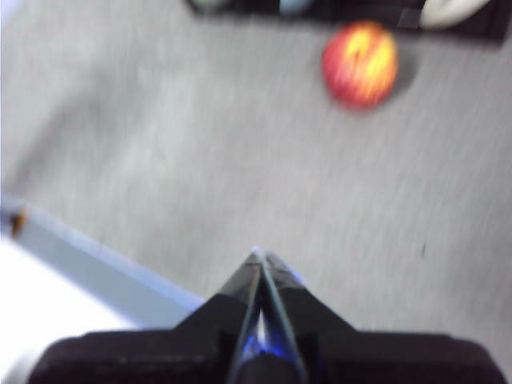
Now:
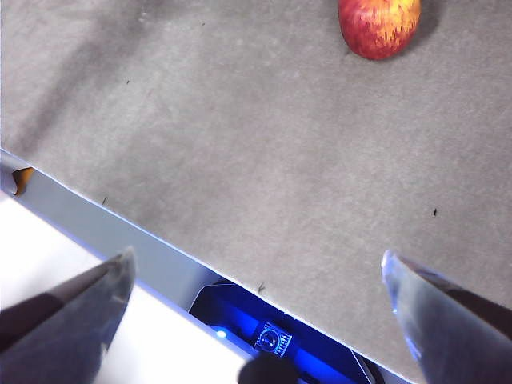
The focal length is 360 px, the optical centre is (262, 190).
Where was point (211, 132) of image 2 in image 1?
[206, 177]
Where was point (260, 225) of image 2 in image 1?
hidden
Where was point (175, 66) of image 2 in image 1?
[172, 116]
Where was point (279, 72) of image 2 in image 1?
[270, 121]
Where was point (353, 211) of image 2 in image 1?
[344, 252]
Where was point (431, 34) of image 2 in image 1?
[409, 87]
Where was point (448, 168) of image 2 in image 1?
[432, 209]
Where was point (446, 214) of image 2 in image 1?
[433, 253]
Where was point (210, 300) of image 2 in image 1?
hidden
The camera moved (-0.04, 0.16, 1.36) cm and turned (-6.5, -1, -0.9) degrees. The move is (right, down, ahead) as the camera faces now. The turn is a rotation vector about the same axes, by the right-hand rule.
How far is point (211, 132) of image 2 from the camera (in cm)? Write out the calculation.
In image 1: (206, 177)
Lens distortion: small
Corrected for the turn = (206, 177) rotated by (6.5, 1, 0.9) degrees = (212, 135)
Parallax in y = 135 - 132 = 3 px, too small to triangulate
Depth by eye: about 40.1 cm
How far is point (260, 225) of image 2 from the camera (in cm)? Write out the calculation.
In image 1: hidden, so can't triangulate
Depth by eye: about 35.1 cm
